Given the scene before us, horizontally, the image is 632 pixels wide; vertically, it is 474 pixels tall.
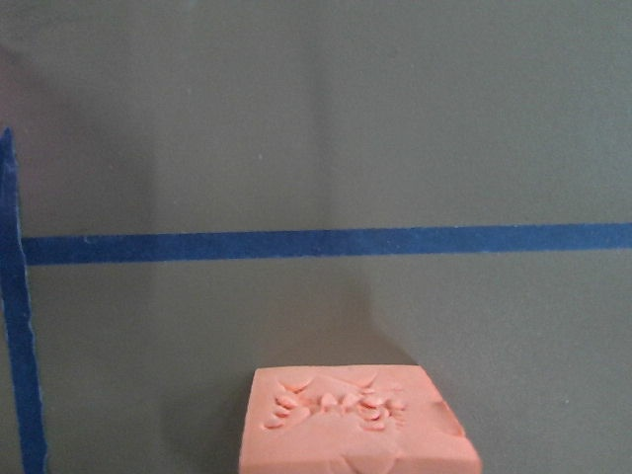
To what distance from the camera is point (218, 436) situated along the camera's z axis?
0.170 metres

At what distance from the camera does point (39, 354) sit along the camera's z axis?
0.530ft

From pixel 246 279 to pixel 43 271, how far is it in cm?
6.9

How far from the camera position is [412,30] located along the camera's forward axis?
156 millimetres

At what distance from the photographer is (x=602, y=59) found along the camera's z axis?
0.162m

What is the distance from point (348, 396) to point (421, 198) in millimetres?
72

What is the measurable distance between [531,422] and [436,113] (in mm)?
124

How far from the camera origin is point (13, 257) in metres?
0.157

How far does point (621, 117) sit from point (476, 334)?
95 mm

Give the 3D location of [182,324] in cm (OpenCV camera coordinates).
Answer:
(-4.8, 3.1, 16.4)

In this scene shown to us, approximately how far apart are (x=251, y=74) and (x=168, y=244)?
65 millimetres

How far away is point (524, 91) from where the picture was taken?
0.529ft

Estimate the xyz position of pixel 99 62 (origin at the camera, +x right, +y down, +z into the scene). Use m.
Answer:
(-0.071, -0.058, 0.150)

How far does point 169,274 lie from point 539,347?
14.0cm

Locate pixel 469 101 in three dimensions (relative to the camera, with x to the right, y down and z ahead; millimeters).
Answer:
(54, -48, 161)

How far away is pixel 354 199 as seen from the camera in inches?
6.39

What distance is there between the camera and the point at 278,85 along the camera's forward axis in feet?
0.510

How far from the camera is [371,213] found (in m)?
0.163

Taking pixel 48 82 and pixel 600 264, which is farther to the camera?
pixel 600 264

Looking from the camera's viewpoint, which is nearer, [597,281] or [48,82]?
[48,82]

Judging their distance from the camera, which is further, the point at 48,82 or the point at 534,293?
the point at 534,293
